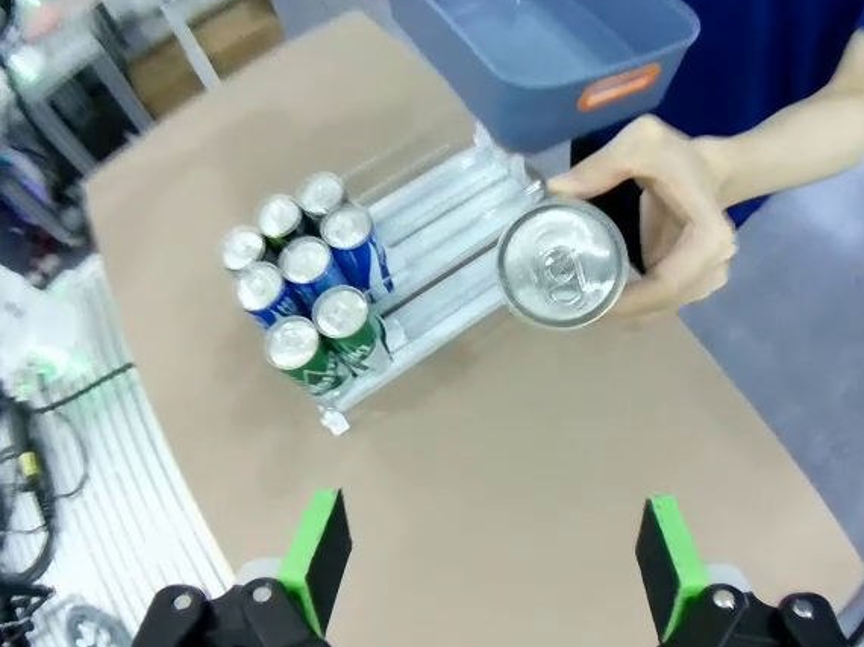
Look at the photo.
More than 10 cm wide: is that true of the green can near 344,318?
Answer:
No.
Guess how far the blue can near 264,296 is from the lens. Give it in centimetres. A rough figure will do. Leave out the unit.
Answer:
49
